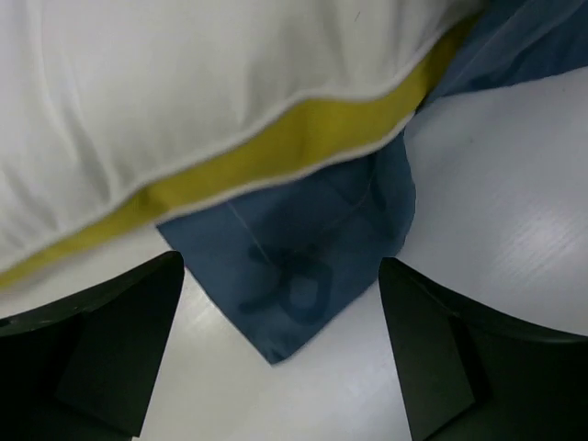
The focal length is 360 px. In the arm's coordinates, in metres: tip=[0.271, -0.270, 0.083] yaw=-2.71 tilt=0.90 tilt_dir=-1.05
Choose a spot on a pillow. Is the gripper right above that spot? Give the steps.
Pillow: pixel (150, 110)
Going straight down, the gripper lands at: (295, 253)
Gap right in the picture ~ -0.044 m
Gap up in the picture ~ 0.057 m
Picture right, in the arm's axes = (cos(yaw), sin(yaw)) = (cos(-2.71), sin(-2.71)) = (-0.908, -0.418)
Picture up, in the arm's axes = (-sin(yaw), cos(yaw)) = (0.418, -0.908)
Move = gap right * picture right + gap up * picture up = -0.044 * (-0.908, -0.418) + 0.057 * (0.418, -0.908) = (0.064, -0.033) m
New position = tip + move = (0.271, -0.270) + (0.064, -0.033) = (0.335, -0.303) m
Length of the move = sqrt(0.064**2 + (-0.033)**2) = 0.072 m
Lined up (within 0.02 m)? 0.072 >= 0.02, so no
